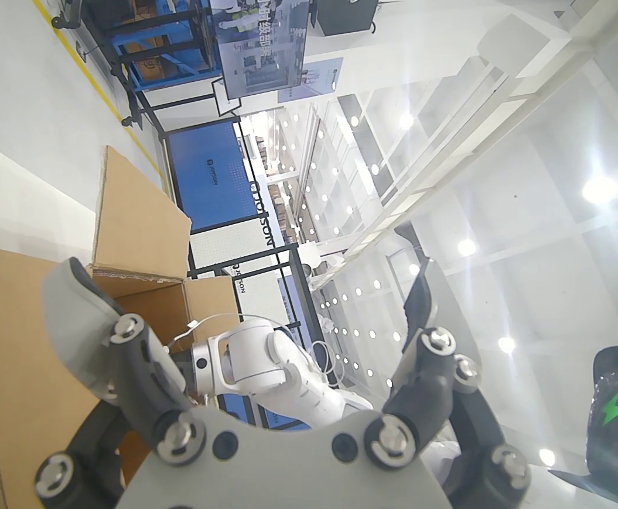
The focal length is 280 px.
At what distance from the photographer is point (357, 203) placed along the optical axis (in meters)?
6.258

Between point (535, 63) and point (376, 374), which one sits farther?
point (376, 374)

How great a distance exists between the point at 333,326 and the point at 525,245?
427.2 centimetres

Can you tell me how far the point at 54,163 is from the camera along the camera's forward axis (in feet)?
4.102

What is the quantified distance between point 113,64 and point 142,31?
0.365m

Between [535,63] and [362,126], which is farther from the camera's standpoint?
[362,126]

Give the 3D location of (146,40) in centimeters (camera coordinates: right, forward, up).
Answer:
(-145.1, 227.9, 193.0)

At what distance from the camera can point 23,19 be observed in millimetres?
1155

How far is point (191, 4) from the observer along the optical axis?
7.675 feet

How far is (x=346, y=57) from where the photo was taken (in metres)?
3.267

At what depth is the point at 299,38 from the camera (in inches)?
95.66

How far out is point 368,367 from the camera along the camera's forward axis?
695.2cm

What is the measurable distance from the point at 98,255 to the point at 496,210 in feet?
18.450

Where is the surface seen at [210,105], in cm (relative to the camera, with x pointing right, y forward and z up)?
(-119.5, 324.1, 181.5)

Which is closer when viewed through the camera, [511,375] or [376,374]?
[511,375]

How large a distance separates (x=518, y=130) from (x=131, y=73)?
17.731ft

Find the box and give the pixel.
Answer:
(34, 356)

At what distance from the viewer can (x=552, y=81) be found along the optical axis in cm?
408.1
